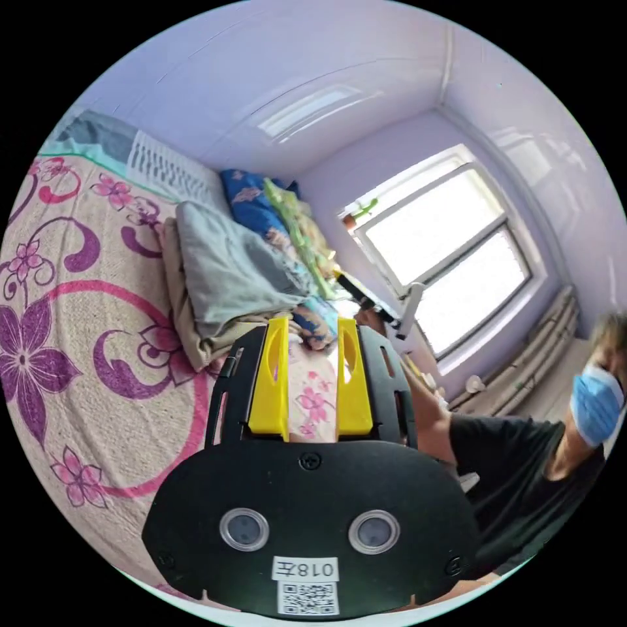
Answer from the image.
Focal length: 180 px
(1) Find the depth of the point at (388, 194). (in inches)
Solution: 56.2 inches, roughly.
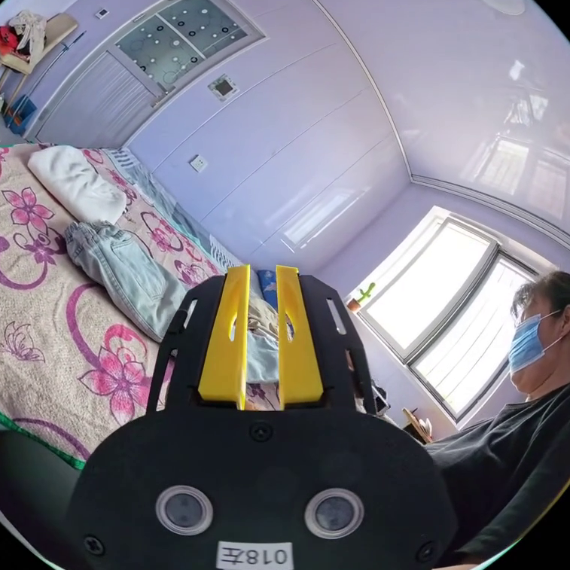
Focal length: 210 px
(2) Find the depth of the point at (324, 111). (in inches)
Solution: 66.2 inches, roughly.
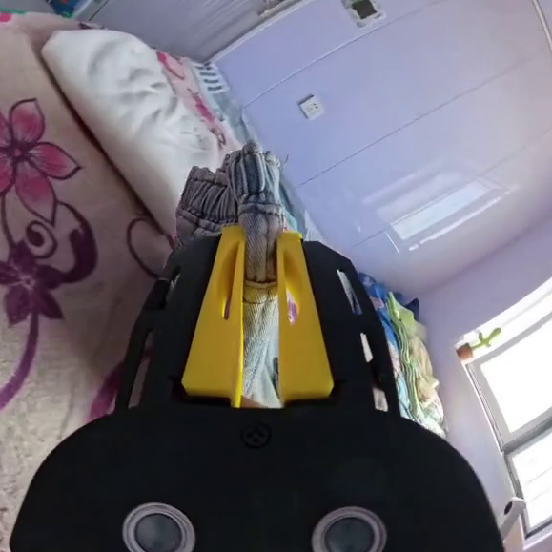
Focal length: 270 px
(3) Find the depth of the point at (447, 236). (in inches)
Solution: 77.2 inches, roughly.
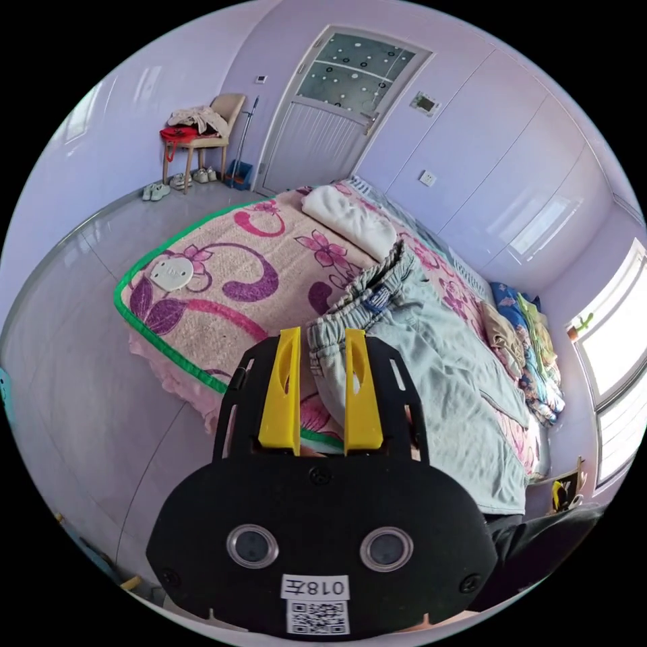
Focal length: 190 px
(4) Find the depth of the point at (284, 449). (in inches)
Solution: 2.4 inches, roughly.
